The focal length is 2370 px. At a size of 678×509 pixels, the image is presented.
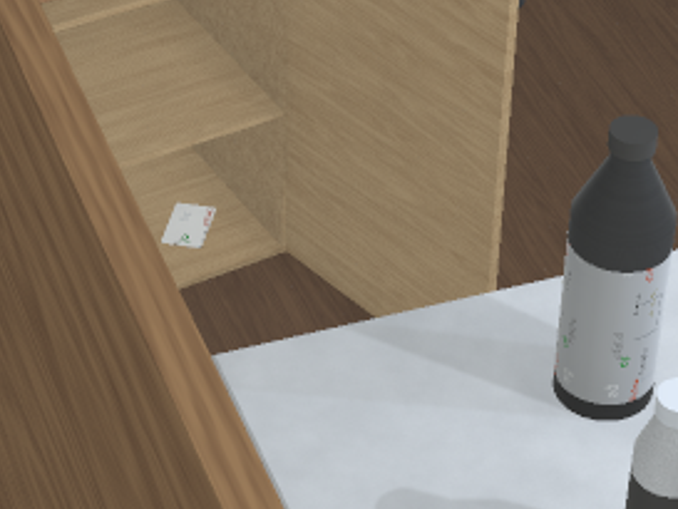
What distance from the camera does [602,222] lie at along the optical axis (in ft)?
4.79

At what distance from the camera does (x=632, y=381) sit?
1534 mm

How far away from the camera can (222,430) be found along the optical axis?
0.87 meters

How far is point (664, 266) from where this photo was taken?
4.871ft

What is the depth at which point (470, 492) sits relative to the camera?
1.50 metres

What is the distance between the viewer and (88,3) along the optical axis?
109.60 inches
